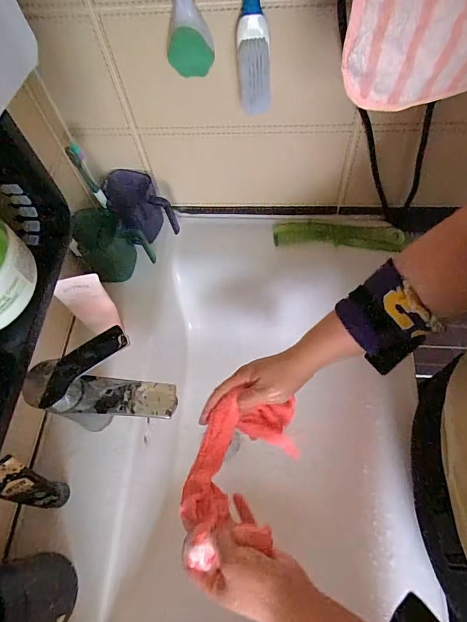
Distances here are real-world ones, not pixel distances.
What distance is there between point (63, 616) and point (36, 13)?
0.656m

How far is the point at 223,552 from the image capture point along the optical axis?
372 millimetres

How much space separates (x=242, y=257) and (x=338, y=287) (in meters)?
0.169

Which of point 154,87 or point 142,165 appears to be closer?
point 154,87

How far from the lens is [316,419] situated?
653 mm

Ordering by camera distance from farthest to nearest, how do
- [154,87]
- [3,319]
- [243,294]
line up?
[243,294]
[154,87]
[3,319]

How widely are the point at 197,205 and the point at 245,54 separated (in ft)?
0.959

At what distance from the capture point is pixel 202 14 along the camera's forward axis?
41.0 centimetres

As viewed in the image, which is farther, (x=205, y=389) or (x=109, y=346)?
(x=205, y=389)

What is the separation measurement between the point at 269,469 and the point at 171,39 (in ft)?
1.978

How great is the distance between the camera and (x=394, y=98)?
29.7cm

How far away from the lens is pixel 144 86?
493mm

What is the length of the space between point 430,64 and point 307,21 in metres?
0.194

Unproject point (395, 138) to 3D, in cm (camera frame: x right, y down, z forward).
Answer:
(21.4, -22.7, 51.1)

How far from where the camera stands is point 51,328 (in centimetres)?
53.2

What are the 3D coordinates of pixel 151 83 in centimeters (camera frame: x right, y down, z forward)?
(-10.3, -28.7, 49.0)

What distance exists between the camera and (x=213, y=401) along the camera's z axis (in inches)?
19.66

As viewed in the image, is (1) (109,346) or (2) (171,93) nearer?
(1) (109,346)

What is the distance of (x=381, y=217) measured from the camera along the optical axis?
2.148ft

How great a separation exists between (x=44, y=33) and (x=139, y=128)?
0.475 feet

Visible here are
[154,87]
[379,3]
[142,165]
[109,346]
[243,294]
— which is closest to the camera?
[379,3]

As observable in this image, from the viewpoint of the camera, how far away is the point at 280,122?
0.515 m

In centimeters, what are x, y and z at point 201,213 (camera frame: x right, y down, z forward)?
(-5.7, -17.2, 69.1)
